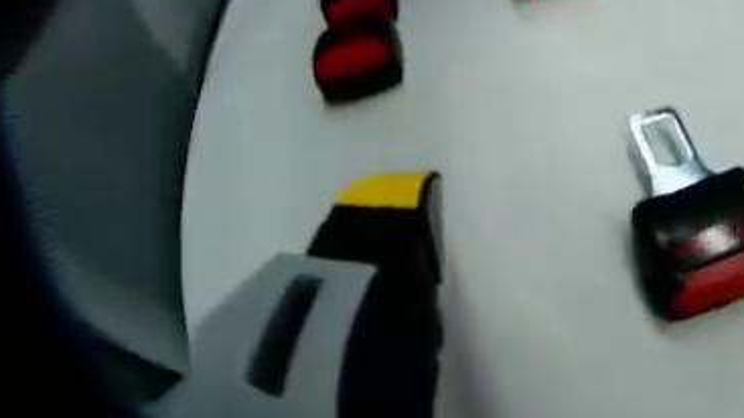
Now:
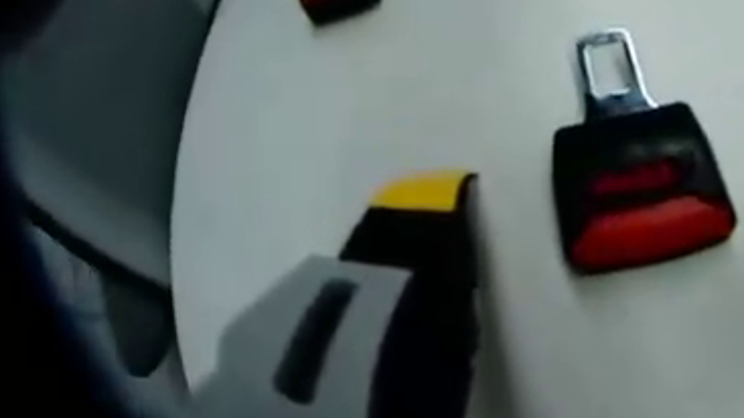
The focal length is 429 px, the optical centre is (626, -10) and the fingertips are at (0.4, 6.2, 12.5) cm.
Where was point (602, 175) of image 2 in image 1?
[681, 236]
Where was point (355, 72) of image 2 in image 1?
[385, 149]
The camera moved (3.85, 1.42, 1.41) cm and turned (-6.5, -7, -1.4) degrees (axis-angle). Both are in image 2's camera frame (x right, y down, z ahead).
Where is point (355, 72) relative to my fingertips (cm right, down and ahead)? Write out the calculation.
In image 1: (385, 149)
Lens distortion: too large to triangulate
Estimated depth ≈ 17.7 cm
Right of the camera ≈ -13.3 cm
Down from the camera ≈ 4.0 cm
From the fingertips = (right, down, depth) − fingertips = (-13.3, 4.0, 17.7) − (0.4, 6.2, 12.5) = (-13.7, -2.2, 5.2) cm
Between the fingers? no
